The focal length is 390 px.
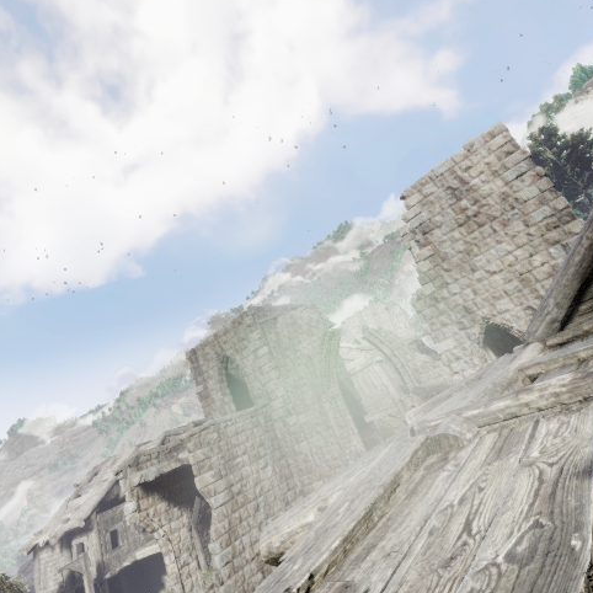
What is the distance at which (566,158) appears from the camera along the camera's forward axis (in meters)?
49.8

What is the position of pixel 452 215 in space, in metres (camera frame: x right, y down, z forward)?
(5.76, -3.05, 14.86)

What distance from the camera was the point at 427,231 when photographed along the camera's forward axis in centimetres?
1530

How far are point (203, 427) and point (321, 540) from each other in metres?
14.9

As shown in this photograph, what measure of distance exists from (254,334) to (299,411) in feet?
13.8

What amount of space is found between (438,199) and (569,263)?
902cm

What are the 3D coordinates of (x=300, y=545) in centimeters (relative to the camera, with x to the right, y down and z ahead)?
(1, 140, 238)

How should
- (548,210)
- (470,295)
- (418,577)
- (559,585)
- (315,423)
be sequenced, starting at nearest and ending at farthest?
1. (559,585)
2. (418,577)
3. (548,210)
4. (470,295)
5. (315,423)

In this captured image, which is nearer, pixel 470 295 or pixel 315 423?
pixel 470 295

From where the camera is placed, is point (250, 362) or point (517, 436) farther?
point (250, 362)

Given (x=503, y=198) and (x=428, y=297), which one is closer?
(x=503, y=198)

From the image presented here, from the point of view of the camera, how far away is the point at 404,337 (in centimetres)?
5271

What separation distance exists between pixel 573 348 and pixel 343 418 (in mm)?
13729

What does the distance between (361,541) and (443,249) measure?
14.1m

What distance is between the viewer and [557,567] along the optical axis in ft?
3.94

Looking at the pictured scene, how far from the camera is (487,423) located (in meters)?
3.38

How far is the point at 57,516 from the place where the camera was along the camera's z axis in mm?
25063

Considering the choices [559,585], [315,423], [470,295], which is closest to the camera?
[559,585]

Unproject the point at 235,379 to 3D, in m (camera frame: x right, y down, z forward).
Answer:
(-3.81, 5.01, 24.54)

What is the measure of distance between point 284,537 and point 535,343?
4989 millimetres

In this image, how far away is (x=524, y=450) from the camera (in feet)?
8.25

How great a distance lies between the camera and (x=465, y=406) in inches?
143

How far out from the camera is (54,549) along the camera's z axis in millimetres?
23710
